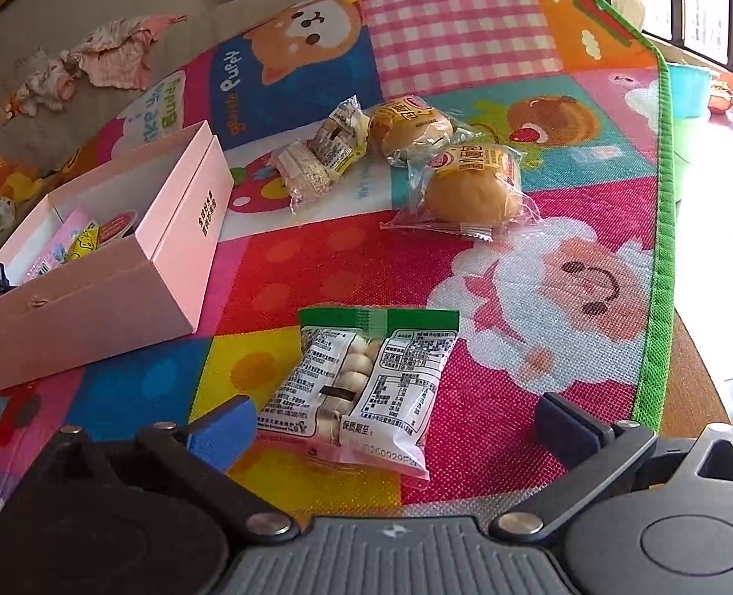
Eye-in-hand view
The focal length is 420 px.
<question>Report the depth value at the spot at <65, 258>. In inches, please. Round it. Tell me briefly.</question>
<answer>Roughly 12 inches from the viewpoint.</answer>
<question>Report the depth value at the spot at <56, 159>. In inches, please. Round it. Tell me briefly.</question>
<answer>Roughly 46 inches from the viewpoint.</answer>
<question>Report the depth value at the spot at <475, 448>. In inches, please. Round it. Tell me briefly.</question>
<answer>Roughly 6 inches from the viewpoint.</answer>
<question>Report the depth value at the spot at <177, 241>. In inches, please. Round it. Tell me briefly.</question>
<answer>Roughly 9 inches from the viewpoint.</answer>
<question>Report the depth value at the spot at <179, 12>. In inches, please. Round it. Tell me briefly.</question>
<answer>Roughly 41 inches from the viewpoint.</answer>
<question>Report the depth value at the spot at <155, 271>. In inches, please. Round it. Tell me briefly.</question>
<answer>Roughly 8 inches from the viewpoint.</answer>
<question>Give me the direct distance from the spot at <312, 88> to the spot at <56, 159>. In inches, please. Round it. Tell me briefly.</question>
<answer>My estimate is 52 inches.</answer>
<question>Could you estimate how far the spot at <312, 88> is from the camera in inches? Round it. Tell me briefly.</question>
<answer>17 inches.</answer>
